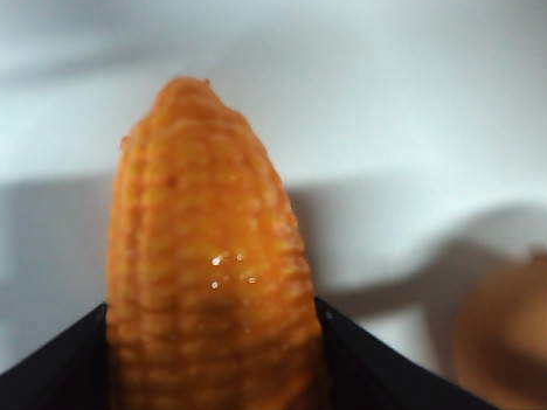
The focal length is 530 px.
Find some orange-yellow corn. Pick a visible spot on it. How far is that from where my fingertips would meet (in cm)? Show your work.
Where the fingertips would meet: at (218, 337), depth ≈ 12.3 cm
Orange-yellow corn: at (220, 404), depth ≈ 9.5 cm
Ahead = object depth - fingertip depth = 9.5 - 12.3 = -2.8 cm
Right of the fingertips ≈ 0.0 cm
Down from the fingertips ≈ 0.5 cm
Distance = sqrt(ahead^2 + right^2 + down^2) = sqrt((-2.8)^2 + 0.0^2 + 0.5^2) = 2.8 cm
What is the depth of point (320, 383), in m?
0.107
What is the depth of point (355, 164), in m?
0.152
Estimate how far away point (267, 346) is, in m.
0.099
